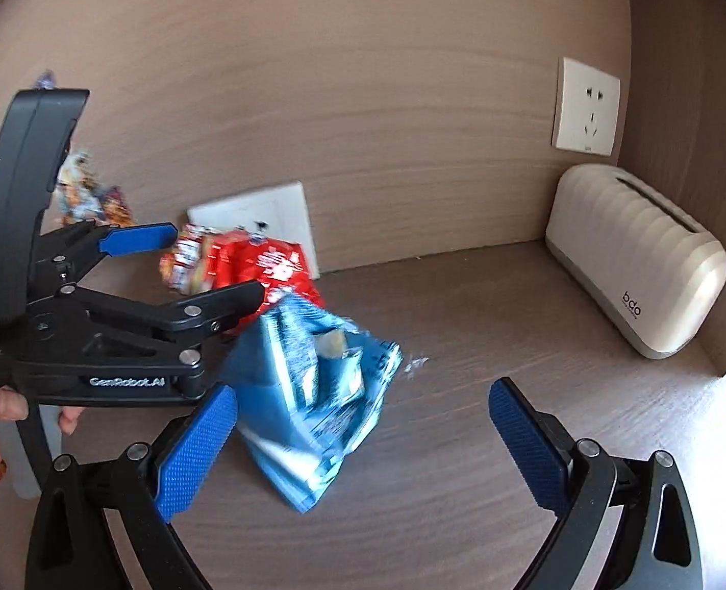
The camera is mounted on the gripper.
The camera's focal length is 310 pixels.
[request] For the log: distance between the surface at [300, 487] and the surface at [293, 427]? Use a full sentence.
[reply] The real-world distance between the surface at [300, 487] and the surface at [293, 427] is approximately 5.3 centimetres.
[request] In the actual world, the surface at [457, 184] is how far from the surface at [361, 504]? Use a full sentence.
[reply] The vector from the surface at [457, 184] to the surface at [361, 504] has a length of 22.8 centimetres.
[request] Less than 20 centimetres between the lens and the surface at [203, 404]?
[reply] Yep
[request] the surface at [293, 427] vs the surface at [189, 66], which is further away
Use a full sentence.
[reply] Depth comparison of the surface at [293, 427] and the surface at [189, 66]: the farther is the surface at [189, 66].
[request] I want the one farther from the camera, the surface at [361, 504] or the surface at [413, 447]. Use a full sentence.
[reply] Between the surface at [413, 447] and the surface at [361, 504], the one that lies farther from the camera is the surface at [413, 447].
